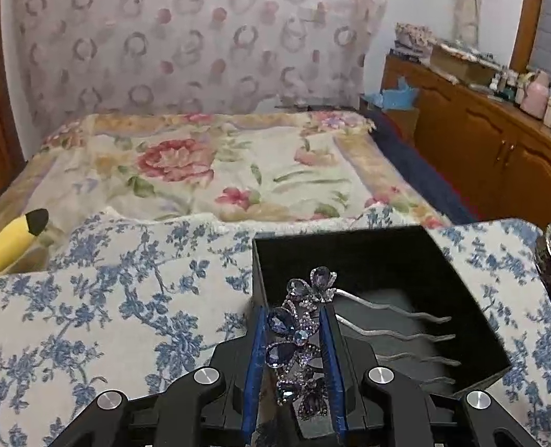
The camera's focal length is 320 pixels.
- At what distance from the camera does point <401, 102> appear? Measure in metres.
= 1.7
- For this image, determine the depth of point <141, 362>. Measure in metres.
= 0.2
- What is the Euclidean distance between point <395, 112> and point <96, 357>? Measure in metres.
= 1.8
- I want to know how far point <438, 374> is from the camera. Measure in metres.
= 0.2
